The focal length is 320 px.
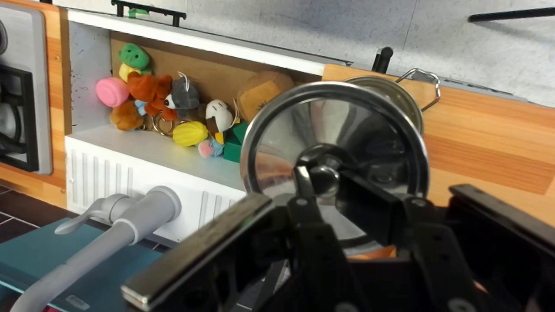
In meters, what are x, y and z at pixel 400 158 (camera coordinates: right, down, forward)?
(0.066, 0.001, 0.171)

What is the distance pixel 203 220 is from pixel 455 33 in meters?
0.729

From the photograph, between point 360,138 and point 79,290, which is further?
point 79,290

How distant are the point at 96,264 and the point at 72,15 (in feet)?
0.985

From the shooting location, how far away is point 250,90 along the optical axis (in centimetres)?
38.0

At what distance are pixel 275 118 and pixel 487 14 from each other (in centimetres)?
77.2

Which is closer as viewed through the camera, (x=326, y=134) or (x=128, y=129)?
(x=326, y=134)

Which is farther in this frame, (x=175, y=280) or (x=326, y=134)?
(x=326, y=134)

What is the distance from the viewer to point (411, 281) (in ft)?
0.284

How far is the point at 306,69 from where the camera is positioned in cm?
33.4

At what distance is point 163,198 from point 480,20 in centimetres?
77.9

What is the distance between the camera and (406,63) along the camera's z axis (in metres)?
0.805

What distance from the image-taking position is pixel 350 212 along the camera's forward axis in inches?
6.17

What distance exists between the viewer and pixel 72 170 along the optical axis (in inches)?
17.76

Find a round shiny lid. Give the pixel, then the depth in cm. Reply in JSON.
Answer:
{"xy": [277, 151], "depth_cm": 18.5}

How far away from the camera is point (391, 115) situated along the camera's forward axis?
16.6 cm

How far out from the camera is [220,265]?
0.095 m

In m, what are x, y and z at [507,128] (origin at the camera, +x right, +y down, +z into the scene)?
(0.211, -0.027, 0.293)
